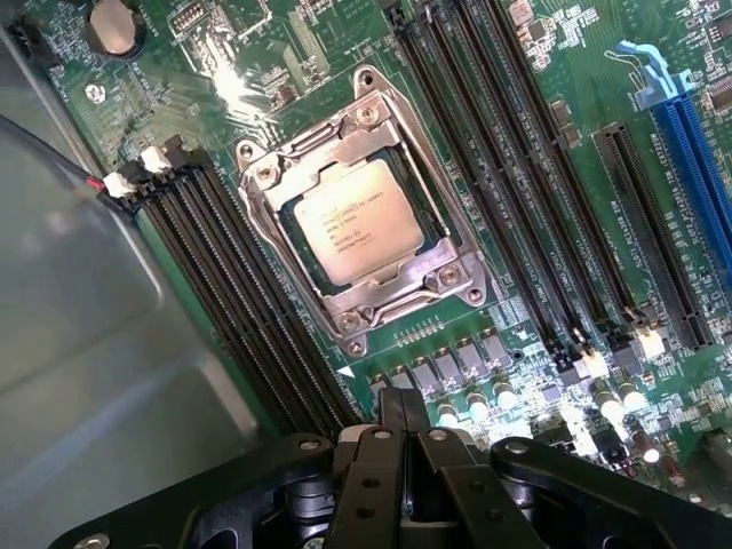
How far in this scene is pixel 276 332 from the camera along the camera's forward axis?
20.1 cm

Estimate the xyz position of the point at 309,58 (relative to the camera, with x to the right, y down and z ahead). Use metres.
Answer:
(-0.022, -0.085, 0.172)

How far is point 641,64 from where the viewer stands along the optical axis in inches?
6.11

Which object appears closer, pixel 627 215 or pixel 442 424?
pixel 627 215

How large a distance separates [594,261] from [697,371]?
0.209 feet

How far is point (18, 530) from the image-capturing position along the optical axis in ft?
0.379

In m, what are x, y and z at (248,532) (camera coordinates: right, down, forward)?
(-0.024, 0.051, 0.090)

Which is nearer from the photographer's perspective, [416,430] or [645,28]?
[416,430]

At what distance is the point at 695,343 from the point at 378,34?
16.5 centimetres

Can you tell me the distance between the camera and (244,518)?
0.088 meters

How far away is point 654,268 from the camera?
0.169 meters

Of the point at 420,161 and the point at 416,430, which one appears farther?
the point at 420,161

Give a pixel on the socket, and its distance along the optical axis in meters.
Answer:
(360, 229), 0.178 meters

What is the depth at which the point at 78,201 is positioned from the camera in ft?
0.590

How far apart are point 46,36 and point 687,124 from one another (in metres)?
0.249

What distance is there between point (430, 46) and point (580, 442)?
173 millimetres

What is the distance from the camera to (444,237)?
0.176 metres

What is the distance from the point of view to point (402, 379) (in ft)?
0.644
